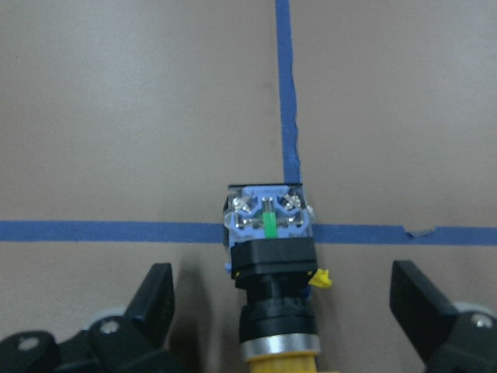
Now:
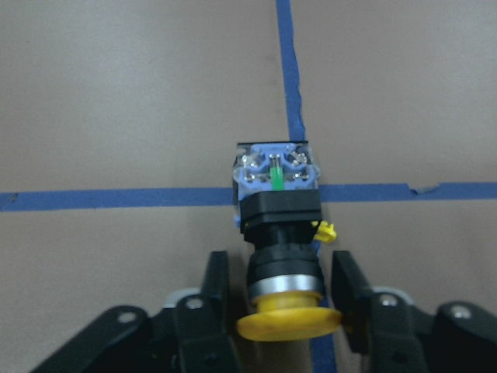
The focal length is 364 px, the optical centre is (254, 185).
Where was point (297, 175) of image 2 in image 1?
[291, 219]
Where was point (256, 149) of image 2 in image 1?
[248, 192]
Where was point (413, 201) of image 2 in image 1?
[408, 245]
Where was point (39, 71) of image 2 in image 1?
[26, 89]
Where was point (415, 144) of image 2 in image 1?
[413, 184]
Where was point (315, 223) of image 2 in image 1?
[310, 272]
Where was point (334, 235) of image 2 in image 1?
[329, 282]
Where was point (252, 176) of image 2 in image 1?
[244, 221]
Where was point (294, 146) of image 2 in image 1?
[288, 188]
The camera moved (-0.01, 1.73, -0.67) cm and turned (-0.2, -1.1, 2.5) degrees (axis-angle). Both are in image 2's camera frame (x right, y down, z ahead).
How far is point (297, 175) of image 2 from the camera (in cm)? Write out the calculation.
Match in image 1: (291, 219)
Lens distortion: small
Without the rotation = (291, 219) rotated by (0.2, 1.1, -2.5) degrees = (299, 216)
Shift in y = 216 - 175 = 41 px
Pixels from centre = 216 - 185 = 31 px
Depth = (focal length * move down - pixels from centre * move ahead) / shift = (364 * 1.73 - 31 * (-0.67)) / 41 = (629.72 - (-20.77)) / 41 = 650.49 / 41 = 15.9 cm
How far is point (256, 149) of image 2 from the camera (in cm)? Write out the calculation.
Match in image 1: (248, 192)
Lens distortion: small
Without the rotation = (248, 192) rotated by (0.2, 1.1, -2.5) degrees = (255, 191)
Shift in y = 191 - 149 = 42 px
Pixels from centre = 191 - 185 = 6 px
Depth = (focal length * move down - pixels from centre * move ahead) / shift = (364 * 1.73 - 6 * (-0.67)) / 42 = (629.72 - (-4.02)) / 42 = 633.74 / 42 = 15.1 cm
